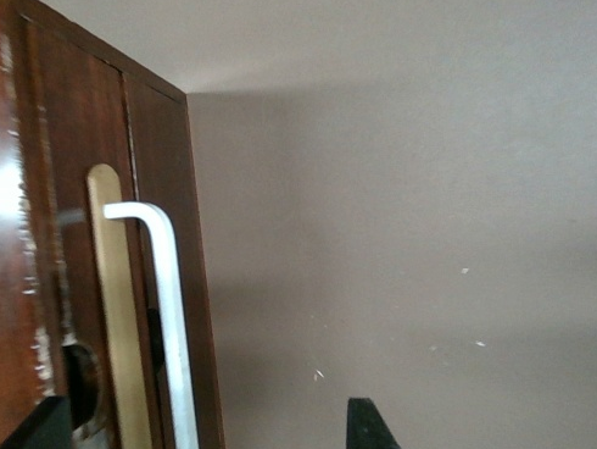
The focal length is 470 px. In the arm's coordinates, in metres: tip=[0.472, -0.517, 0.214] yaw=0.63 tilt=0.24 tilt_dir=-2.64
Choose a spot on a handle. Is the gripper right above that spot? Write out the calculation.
Handle: at (171, 350)
Going straight down, the gripper lands at: (291, 305)
Error right in the image ≈ -0.040 m
Error up in the image ≈ 0.004 m
Image right, in the arm's axes = (cos(yaw), sin(yaw)) = (cos(0.63), sin(0.63)) = (0.808, 0.589)
Image up, in the arm's axes = (-sin(yaw), cos(yaw)) = (-0.589, 0.808)
Move = error right · image right + error up · image up = -0.040 · (0.808, 0.589) + 0.004 · (-0.589, 0.808) = (-0.035, -0.020) m
New position = tip + move = (0.472, -0.517) + (-0.035, -0.020) = (0.437, -0.537) m
Distance to move = √((-0.035)² + (-0.020)²) = 0.040 m
Lined up (within 0.02 m)? 0.040 ≥ 0.02, so no
